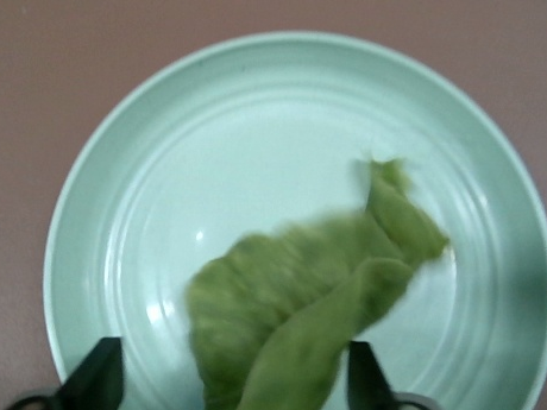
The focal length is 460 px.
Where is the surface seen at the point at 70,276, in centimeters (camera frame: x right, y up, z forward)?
(-8.1, -2.9, 18.3)

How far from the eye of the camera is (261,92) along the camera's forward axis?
0.710 feet

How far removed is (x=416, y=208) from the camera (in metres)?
0.203

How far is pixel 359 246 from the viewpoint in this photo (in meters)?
0.192

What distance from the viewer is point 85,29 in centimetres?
23.7

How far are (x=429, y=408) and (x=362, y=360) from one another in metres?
0.028

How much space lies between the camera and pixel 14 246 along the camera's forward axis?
0.207 m

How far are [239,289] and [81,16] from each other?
170mm

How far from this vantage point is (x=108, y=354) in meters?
0.145

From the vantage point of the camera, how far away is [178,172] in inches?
8.25

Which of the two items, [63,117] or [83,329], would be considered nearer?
[83,329]

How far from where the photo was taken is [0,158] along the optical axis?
21.8 centimetres

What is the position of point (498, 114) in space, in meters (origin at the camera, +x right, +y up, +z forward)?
(0.110, 0.044, 0.226)

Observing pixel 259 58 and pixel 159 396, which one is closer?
pixel 159 396

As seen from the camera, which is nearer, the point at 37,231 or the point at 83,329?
the point at 83,329

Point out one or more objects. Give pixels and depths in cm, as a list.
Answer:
- lettuce (301, 315): 16.1 cm
- mint green plate (153, 178): 20.7 cm

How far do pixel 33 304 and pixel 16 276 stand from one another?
0.016 m

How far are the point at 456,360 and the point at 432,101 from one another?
0.367 feet
